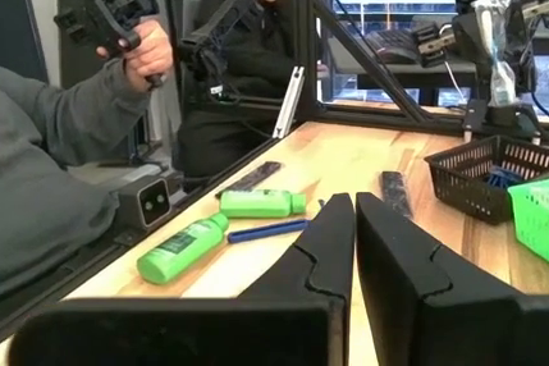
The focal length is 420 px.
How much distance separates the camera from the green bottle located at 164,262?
36.3 centimeters
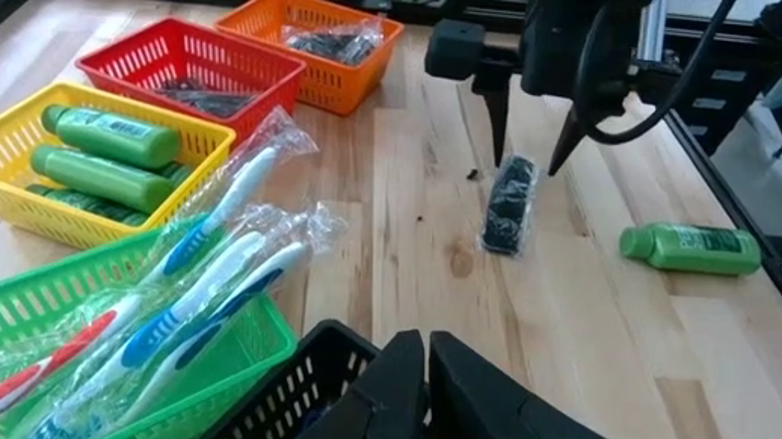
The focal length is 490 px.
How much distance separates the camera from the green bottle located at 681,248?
37.1 centimeters
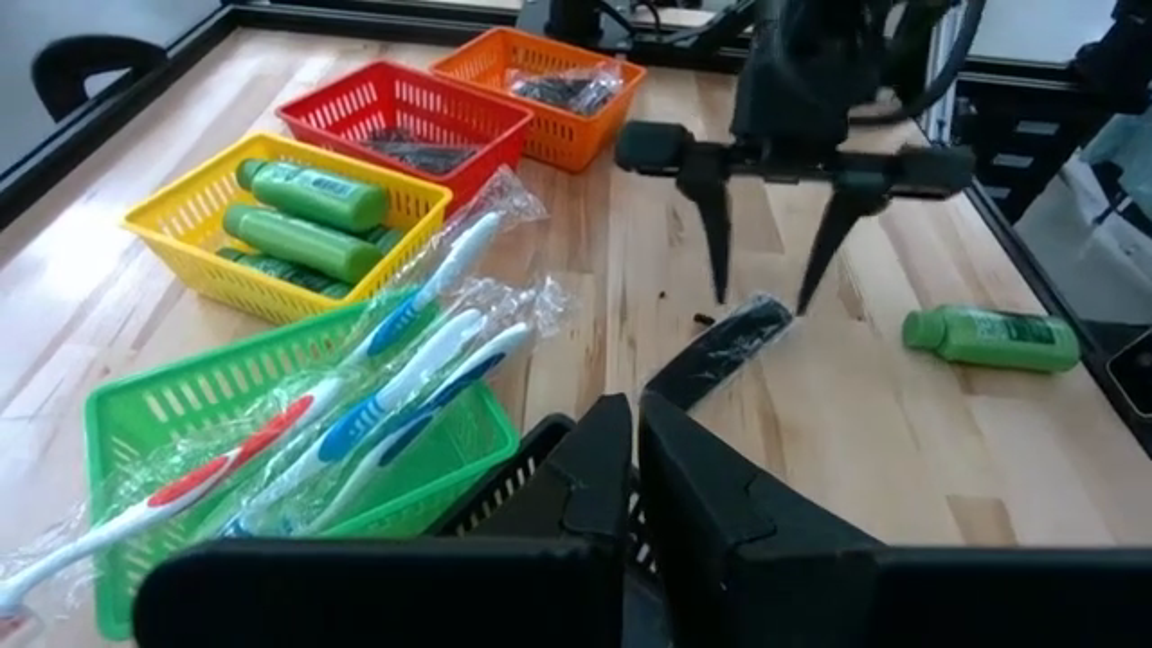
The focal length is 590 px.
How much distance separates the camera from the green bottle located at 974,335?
36.5 centimeters
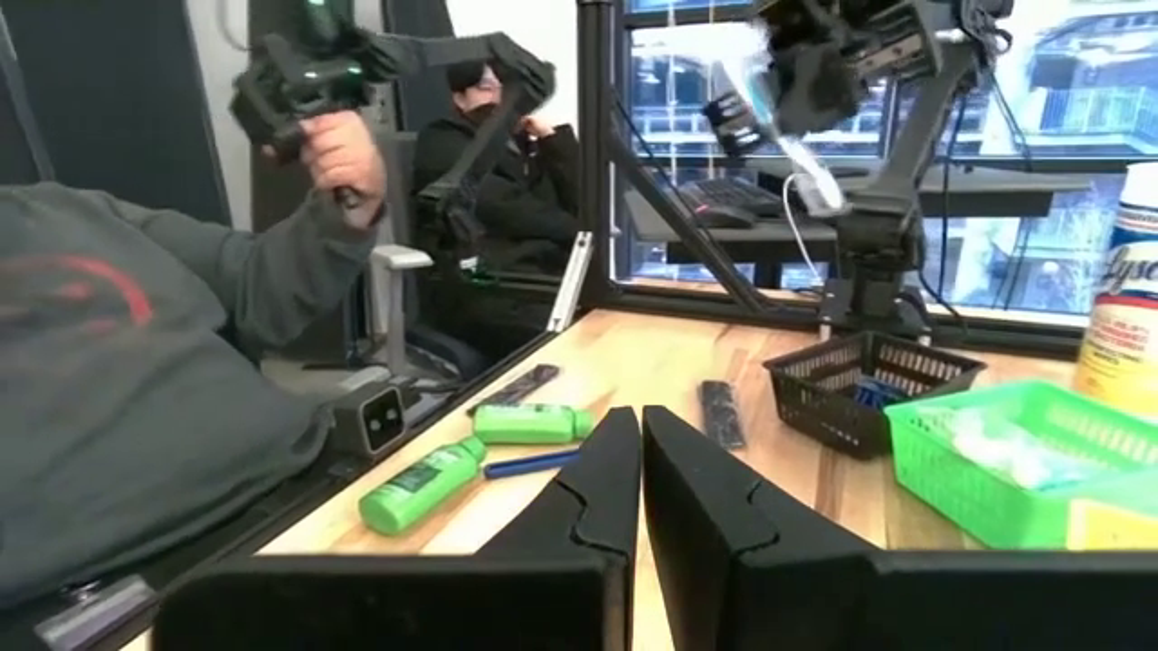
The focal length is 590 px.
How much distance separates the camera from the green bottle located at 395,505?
36.7 centimeters
